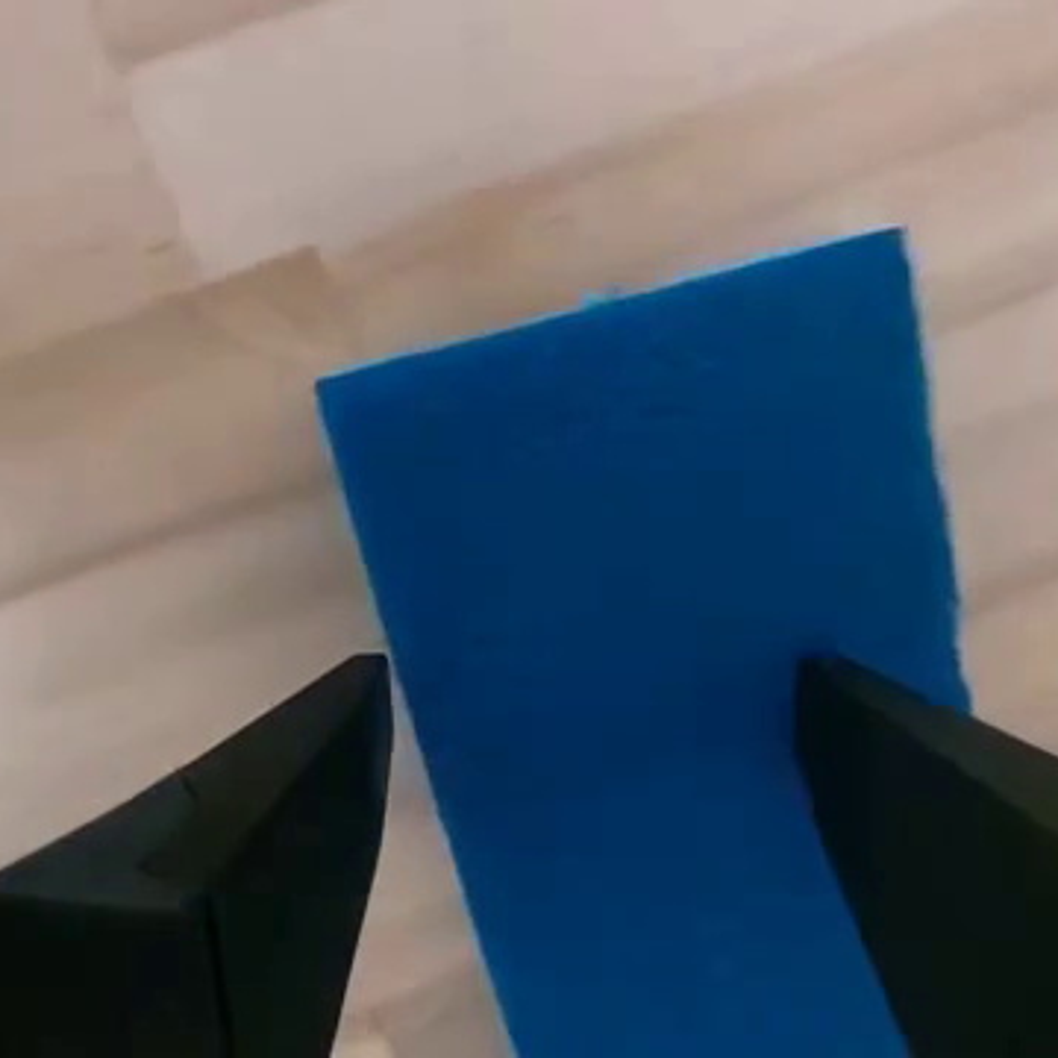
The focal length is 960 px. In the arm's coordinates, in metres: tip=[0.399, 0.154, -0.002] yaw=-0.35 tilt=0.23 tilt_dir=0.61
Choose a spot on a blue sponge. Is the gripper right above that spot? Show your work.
Blue sponge: at (636, 471)
Spot straight below the gripper: (604, 703)
Gap right in the image ≈ 0.003 m
Gap up in the image ≈ 0.028 m
Image right, in the arm's axes = (cos(yaw), sin(yaw)) = (cos(-0.35), sin(-0.35)) = (0.939, -0.343)
Image up, in the arm's axes = (-sin(yaw), cos(yaw)) = (0.343, 0.939)
Move = gap right * image right + gap up * image up = 0.003 * (0.939, -0.343) + 0.028 * (0.343, 0.939) = (0.012, 0.025) m
New position = tip + move = (0.399, 0.154) + (0.012, 0.025) = (0.411, 0.179) m
Length of the move = sqrt(0.012^2 + 0.025^2) = 0.028 m
Lined up (within 0.02 m)? 0.028 >= 0.02, so no
